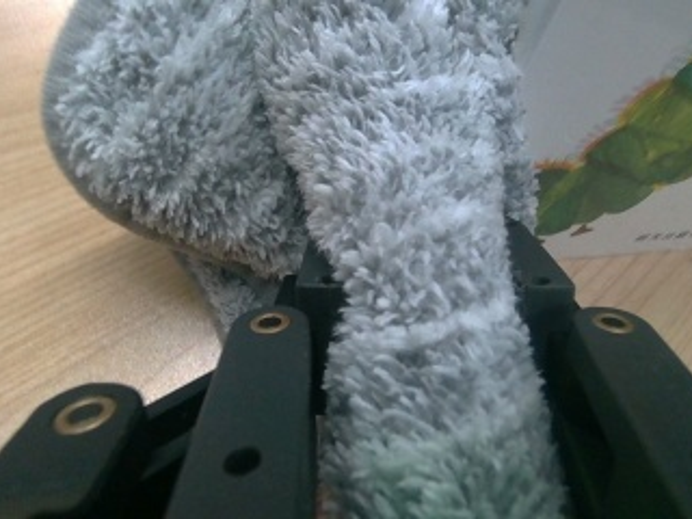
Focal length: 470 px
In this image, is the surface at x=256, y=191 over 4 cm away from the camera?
yes

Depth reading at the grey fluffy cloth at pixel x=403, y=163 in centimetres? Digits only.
7

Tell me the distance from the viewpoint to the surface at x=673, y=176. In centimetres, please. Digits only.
11

